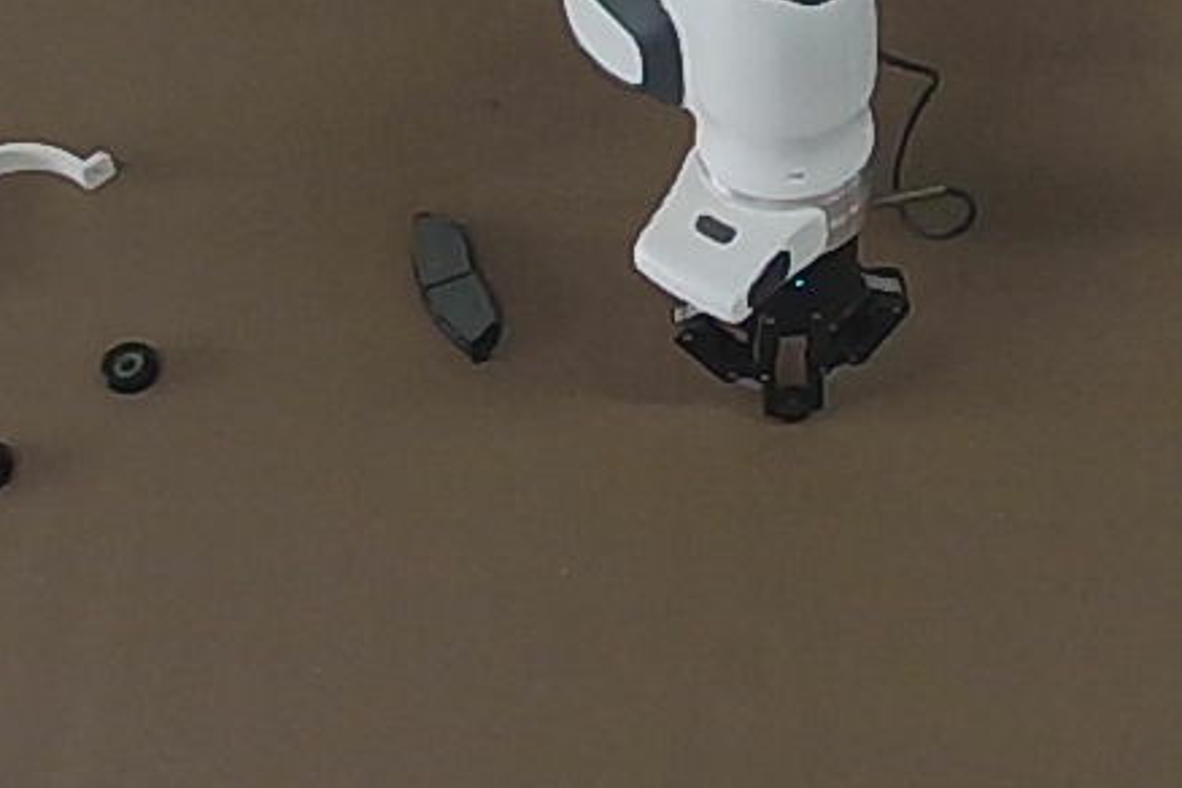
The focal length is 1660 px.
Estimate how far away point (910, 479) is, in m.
0.97
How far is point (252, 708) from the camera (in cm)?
87.7
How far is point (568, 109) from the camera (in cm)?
112.7
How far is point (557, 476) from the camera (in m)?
0.96
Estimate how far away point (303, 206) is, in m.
1.07
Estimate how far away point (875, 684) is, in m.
0.89
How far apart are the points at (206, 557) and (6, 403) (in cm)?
16.6
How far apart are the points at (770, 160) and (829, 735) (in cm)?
31.8
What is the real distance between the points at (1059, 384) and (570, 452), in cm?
29.7
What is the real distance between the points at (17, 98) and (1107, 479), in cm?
75.2
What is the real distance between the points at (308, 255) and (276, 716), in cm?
29.7
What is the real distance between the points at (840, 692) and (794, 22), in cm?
38.2
